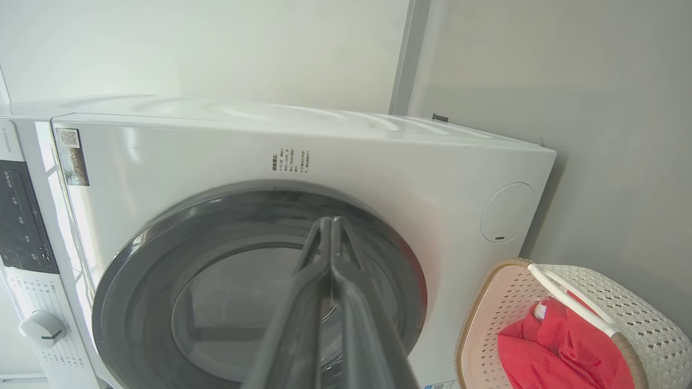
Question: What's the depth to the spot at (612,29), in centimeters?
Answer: Looks like 42.0 cm.

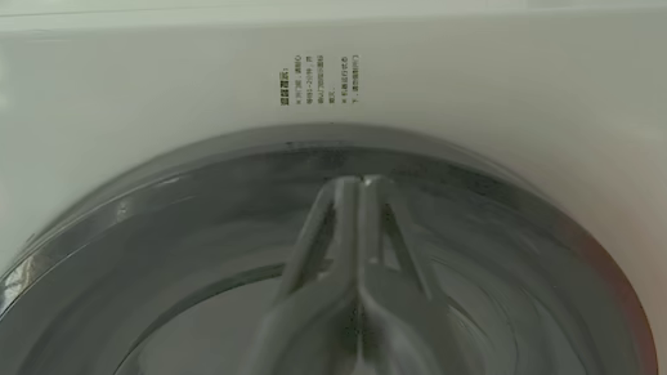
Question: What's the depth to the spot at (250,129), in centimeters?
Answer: Looks like 38.1 cm.

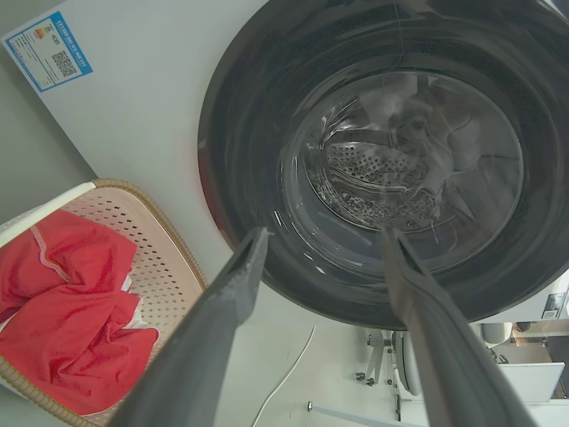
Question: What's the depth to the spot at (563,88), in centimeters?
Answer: Looks like 22.6 cm.

